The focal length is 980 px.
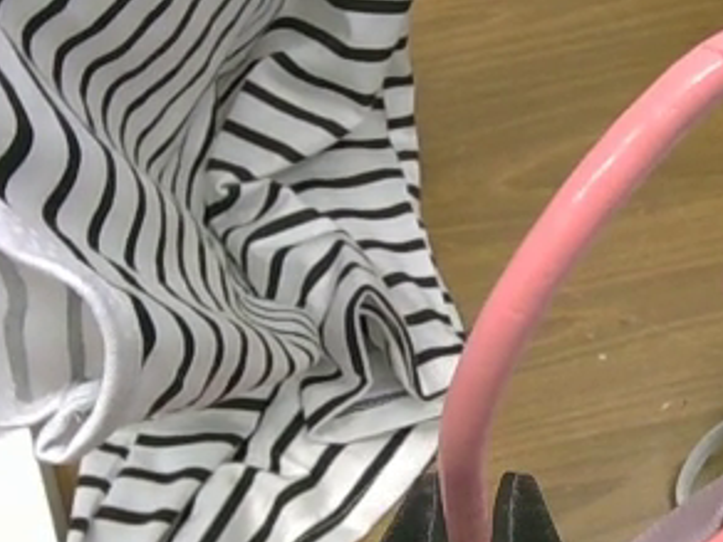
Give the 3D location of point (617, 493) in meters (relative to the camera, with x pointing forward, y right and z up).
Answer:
(0.371, 0.101, -0.088)

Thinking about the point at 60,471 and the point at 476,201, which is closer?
the point at 60,471

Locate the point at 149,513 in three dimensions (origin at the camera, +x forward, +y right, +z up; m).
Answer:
(0.375, -0.079, -0.092)

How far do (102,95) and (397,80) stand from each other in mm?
167

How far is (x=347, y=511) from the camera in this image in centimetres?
38.1

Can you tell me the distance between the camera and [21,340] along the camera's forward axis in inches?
7.10

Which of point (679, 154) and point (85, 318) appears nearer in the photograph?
point (85, 318)

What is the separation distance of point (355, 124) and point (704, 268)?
6.32 inches

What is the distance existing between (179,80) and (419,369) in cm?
13.7

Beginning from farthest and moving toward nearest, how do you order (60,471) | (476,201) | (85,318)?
1. (476,201)
2. (60,471)
3. (85,318)

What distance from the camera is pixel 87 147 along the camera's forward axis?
0.21 m

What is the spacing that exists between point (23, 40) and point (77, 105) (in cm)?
3.2

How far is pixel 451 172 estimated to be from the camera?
0.45 m

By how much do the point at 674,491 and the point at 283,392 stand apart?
0.16 metres

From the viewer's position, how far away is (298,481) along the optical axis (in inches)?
14.98

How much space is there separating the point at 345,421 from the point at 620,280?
0.435 ft

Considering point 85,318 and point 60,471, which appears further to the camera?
point 60,471

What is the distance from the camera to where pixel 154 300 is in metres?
0.20

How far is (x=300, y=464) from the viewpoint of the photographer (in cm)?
38.8

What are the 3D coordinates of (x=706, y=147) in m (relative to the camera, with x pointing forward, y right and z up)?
(0.437, 0.159, 0.058)

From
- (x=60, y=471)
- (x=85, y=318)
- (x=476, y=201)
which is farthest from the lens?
(x=476, y=201)

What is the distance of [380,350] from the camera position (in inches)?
14.87

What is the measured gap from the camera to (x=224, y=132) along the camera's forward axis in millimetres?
423
